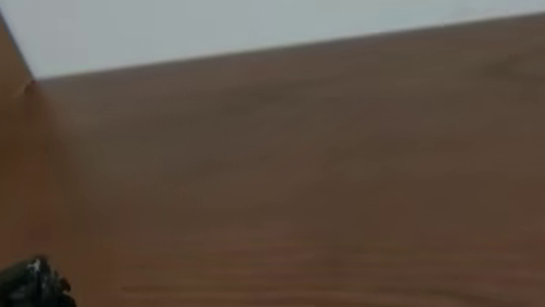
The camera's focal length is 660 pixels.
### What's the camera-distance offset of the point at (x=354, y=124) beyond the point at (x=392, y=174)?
Just about 2.7 in.

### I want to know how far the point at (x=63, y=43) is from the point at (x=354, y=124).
Around 15.2 in.

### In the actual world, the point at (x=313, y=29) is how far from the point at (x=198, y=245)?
I get 11.4 in.

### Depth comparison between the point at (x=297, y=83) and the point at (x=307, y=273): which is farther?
The point at (x=297, y=83).

